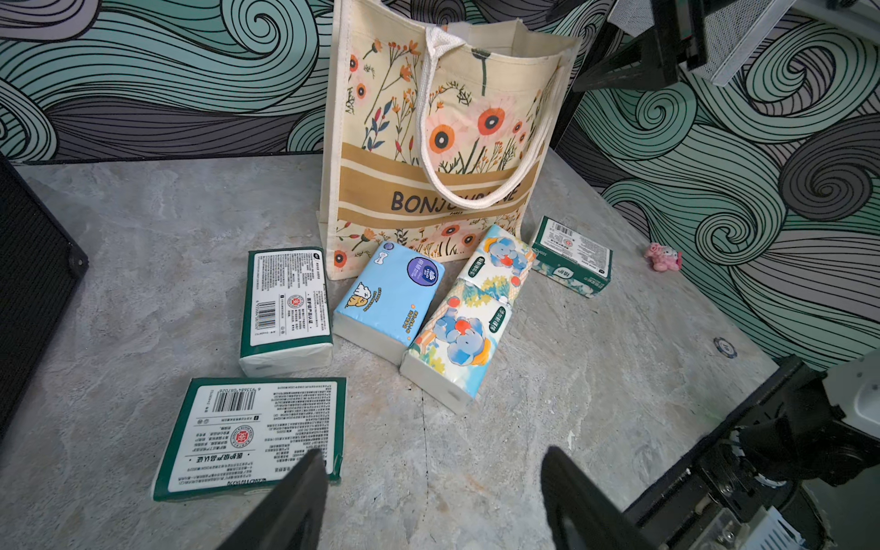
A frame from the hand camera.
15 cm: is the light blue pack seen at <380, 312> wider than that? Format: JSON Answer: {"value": false}
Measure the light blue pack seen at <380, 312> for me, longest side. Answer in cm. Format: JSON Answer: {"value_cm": 14}
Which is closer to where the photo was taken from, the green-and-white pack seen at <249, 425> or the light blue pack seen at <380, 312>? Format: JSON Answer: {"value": "green-and-white pack"}
